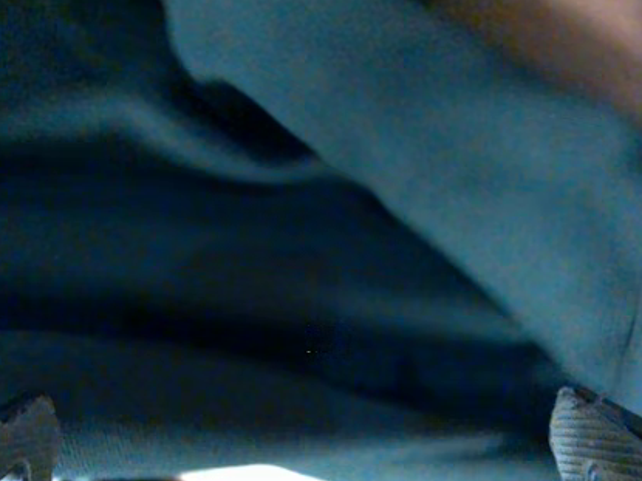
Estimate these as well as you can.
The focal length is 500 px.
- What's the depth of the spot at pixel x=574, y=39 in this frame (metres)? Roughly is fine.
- Approx. 0.16 metres.
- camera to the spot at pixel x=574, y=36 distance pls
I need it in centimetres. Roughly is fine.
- Approx. 16 centimetres.
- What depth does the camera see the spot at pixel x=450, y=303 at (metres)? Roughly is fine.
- Approx. 0.20 metres.
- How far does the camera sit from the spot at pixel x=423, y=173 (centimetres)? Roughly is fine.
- Approx. 18 centimetres.
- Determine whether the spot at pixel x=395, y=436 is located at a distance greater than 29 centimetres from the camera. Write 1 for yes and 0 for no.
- 0
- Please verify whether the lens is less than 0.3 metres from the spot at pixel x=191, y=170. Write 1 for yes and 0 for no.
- 1
